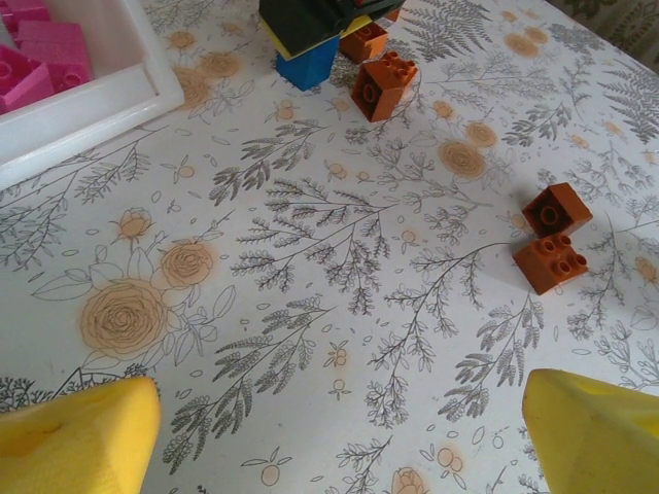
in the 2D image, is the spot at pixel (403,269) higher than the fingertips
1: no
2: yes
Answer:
2
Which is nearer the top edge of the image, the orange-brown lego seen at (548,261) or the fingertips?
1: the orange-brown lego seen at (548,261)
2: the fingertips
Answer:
1
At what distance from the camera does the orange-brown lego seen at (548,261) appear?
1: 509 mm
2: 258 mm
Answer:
2
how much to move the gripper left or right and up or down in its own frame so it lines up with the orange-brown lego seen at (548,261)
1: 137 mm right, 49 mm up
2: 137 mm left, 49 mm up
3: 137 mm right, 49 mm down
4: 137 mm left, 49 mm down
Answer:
3
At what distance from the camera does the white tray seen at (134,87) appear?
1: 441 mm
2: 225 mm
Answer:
2
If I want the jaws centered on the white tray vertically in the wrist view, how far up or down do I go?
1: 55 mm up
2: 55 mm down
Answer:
1
